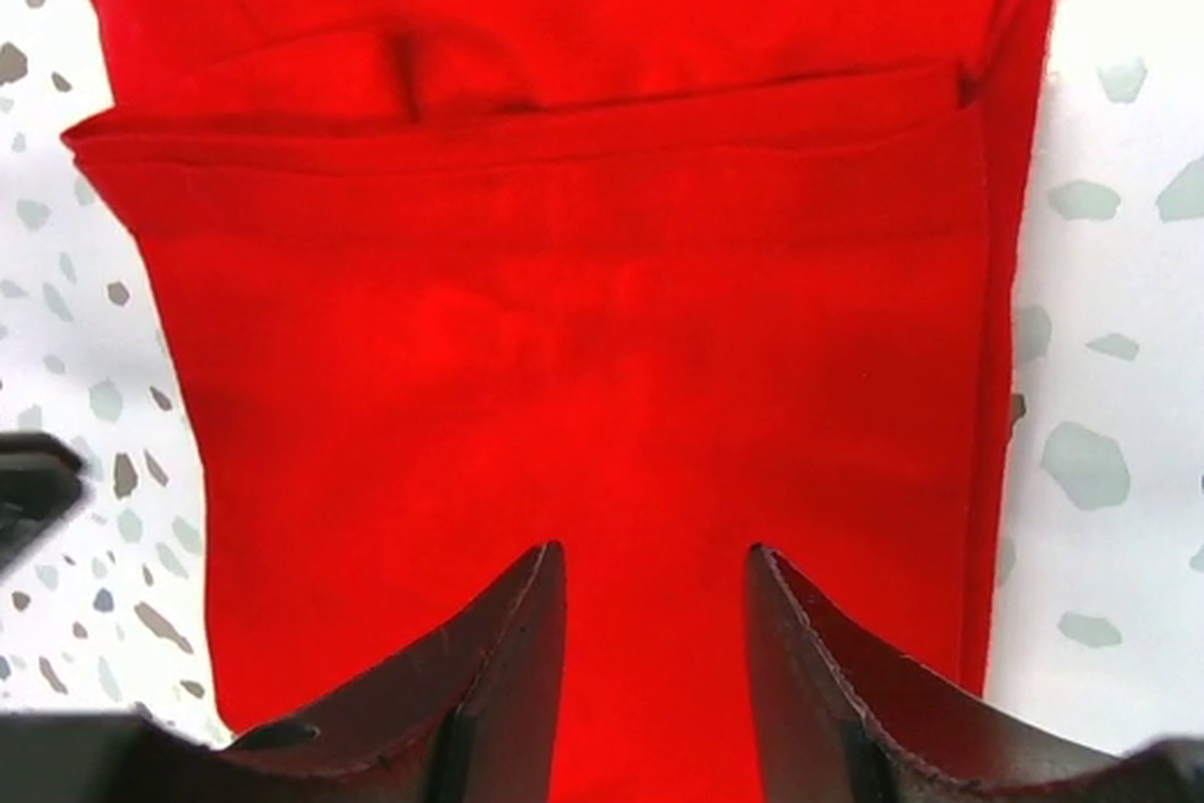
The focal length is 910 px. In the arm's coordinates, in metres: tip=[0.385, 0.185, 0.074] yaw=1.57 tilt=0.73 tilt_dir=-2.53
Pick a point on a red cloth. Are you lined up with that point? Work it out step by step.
Red cloth: pixel (582, 220)
Spot straight below the gripper: (761, 482)
Error right in the picture ≈ -0.040 m
Error up in the picture ≈ 0.053 m
Picture right, in the arm's axes = (cos(yaw), sin(yaw)) = (cos(1.57), sin(1.57)) = (0.001, 1.000)
Picture up, in the arm's axes = (-sin(yaw), cos(yaw)) = (-1.000, 0.001)
Move = error right × picture right + error up × picture up = -0.040 × (0.001, 1.000) + 0.053 × (-1.000, 0.001) = (-0.053, -0.040) m
Target = tip + move = (0.385, 0.185) + (-0.053, -0.040) = (0.332, 0.145) m
Length of the move = √((-0.053)² + (-0.040)²) = 0.066 m
Lined up (within 0.02 m)? 0.066 ≥ 0.02, so no
